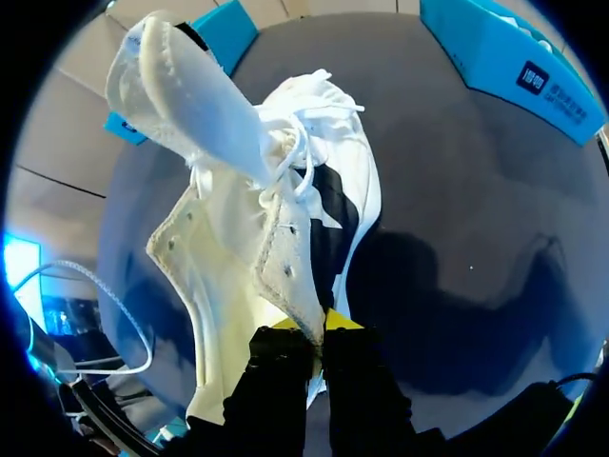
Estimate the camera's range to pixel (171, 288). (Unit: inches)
9.1 in.

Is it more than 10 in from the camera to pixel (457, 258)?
No.

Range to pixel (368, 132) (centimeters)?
19.0 cm.

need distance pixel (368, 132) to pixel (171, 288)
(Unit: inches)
13.1 in.

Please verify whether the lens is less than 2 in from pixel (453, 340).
No.

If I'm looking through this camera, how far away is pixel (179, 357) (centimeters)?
21.4 cm.

